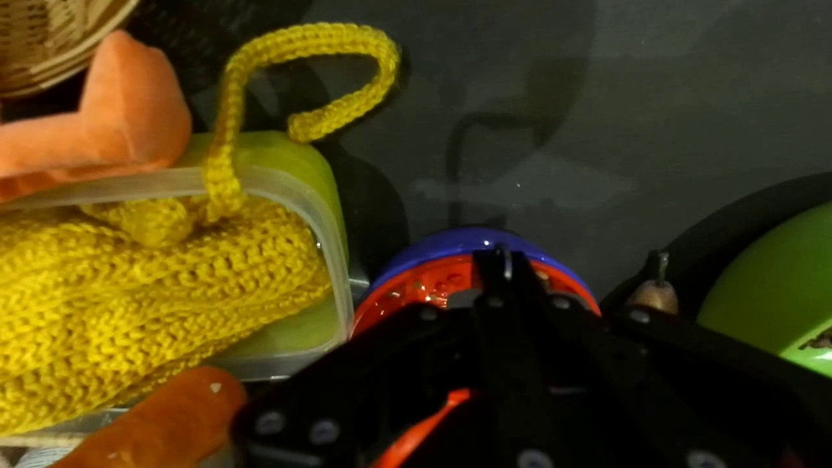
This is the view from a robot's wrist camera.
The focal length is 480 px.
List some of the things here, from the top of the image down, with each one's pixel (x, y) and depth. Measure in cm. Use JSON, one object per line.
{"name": "orange plush toy", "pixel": [133, 116], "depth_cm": 13.5}
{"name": "clear plastic container", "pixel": [270, 166], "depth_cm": 18.9}
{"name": "blue bowl", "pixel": [454, 242], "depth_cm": 24.0}
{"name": "green bowl", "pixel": [775, 296], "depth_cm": 20.3}
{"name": "yellow crocheted bag", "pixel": [101, 305], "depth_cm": 20.7}
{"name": "orange carrot", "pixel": [188, 419], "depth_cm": 19.0}

